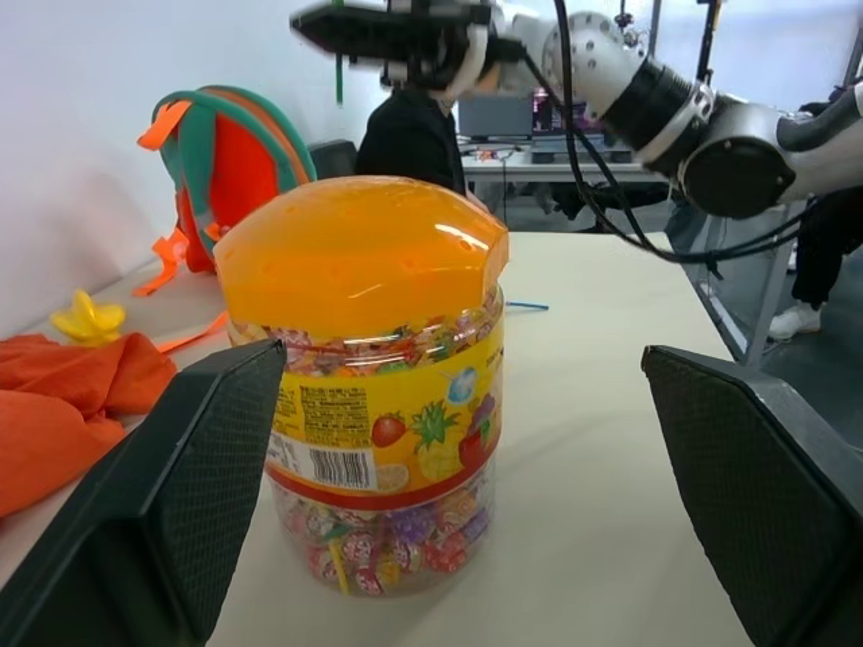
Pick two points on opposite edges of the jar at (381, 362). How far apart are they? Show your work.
Actual size ≈ 21.2 cm
Edge pixels: (348, 177), (423, 587)
Apparent size = √((423 - 348)² + (587 - 177)²) = 417 px
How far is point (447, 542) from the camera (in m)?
0.271
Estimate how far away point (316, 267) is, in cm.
20.1
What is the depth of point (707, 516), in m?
0.080
